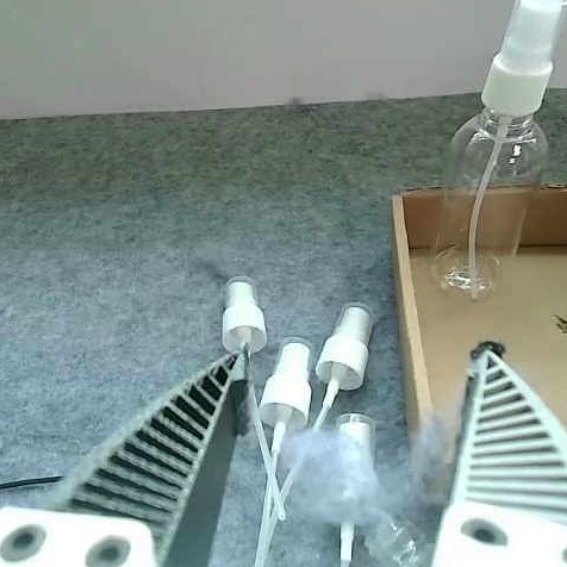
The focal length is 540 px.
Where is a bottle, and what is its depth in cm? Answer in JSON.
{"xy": [498, 151], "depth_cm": 22.8}
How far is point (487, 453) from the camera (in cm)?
9.1
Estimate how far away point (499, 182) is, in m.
0.23
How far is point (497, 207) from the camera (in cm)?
24.3
